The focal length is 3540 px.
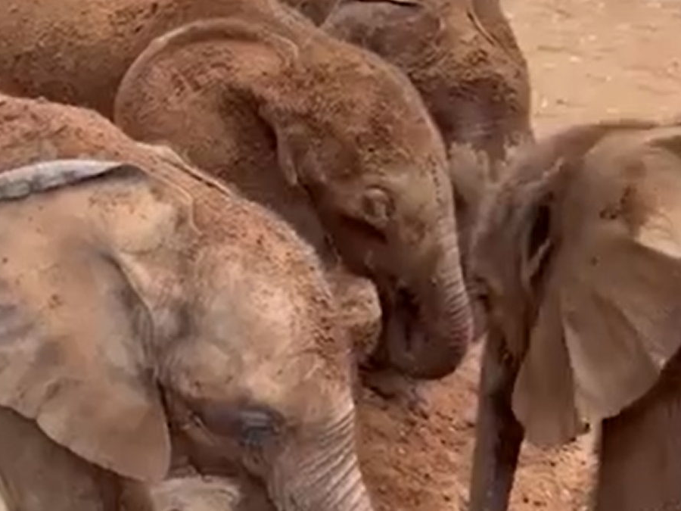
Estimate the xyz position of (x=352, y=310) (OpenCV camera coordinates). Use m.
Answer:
(0.01, 0.06, 3.56)

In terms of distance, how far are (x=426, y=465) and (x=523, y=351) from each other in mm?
821

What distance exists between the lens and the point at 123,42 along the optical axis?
405cm

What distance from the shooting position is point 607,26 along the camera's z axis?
6.26 metres

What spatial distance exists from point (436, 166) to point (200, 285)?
1.07 metres

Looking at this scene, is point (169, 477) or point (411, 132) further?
point (411, 132)

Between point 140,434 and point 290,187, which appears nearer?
point 140,434

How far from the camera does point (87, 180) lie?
2.67 m

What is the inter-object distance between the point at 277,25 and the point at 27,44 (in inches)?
12.2

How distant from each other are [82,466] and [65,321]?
135mm

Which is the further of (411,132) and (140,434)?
(411,132)

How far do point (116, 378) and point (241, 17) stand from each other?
4.65ft

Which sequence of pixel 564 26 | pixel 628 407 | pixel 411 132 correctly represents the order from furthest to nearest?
pixel 564 26 > pixel 411 132 > pixel 628 407

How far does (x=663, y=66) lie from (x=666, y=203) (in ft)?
9.91

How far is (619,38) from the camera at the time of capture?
6192mm

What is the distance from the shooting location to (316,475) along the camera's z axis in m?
2.64

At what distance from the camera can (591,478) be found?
3783 millimetres

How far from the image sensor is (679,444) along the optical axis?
10.0 feet

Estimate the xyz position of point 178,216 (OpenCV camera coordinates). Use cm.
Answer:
(-12, -3, 266)

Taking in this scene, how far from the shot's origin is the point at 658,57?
239 inches

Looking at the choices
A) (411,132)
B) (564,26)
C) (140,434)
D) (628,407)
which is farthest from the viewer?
(564,26)

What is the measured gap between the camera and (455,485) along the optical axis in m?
3.98

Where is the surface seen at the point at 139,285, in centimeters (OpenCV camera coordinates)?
(-15, 2, 263)
